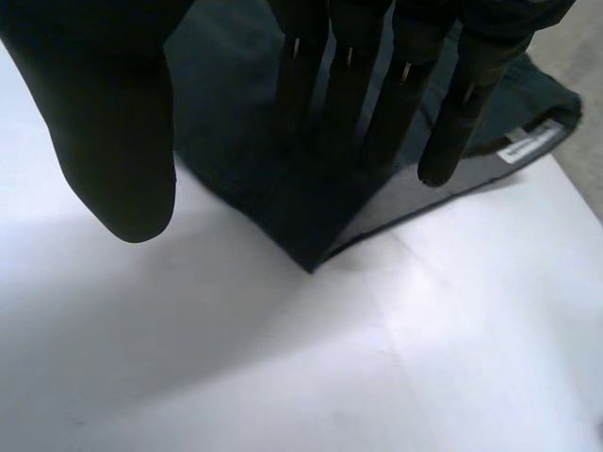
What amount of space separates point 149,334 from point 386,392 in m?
0.112

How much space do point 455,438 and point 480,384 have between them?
0.140ft

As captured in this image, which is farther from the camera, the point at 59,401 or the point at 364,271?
the point at 364,271

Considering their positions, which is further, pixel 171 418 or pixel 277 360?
pixel 277 360

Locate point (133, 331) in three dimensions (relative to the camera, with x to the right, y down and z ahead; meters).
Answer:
(-0.058, 0.038, 0.129)

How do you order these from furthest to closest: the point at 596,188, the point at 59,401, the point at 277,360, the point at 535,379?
the point at 596,188 > the point at 535,379 > the point at 277,360 > the point at 59,401

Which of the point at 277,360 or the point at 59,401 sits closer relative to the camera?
the point at 59,401

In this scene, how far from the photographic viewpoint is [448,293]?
9.43 inches

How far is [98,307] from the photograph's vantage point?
0.127 metres

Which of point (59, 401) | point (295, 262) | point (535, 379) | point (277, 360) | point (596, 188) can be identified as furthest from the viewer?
point (596, 188)

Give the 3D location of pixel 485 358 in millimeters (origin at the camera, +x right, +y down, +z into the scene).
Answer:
(115, 83, 226)

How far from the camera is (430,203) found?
273 mm

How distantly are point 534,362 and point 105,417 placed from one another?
0.265 m

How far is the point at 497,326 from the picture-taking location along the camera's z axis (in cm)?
25.1

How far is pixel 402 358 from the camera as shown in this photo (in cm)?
19.1

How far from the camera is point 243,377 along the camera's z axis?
14.2 centimetres

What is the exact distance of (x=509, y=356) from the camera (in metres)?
0.241

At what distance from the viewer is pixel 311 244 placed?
0.607 feet

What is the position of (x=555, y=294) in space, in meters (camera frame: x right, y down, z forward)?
(0.228, 0.063, 0.326)

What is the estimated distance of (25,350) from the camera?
11.1 cm

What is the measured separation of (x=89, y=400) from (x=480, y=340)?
216mm

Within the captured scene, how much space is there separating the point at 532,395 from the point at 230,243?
0.215 metres

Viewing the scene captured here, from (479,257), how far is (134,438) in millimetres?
257
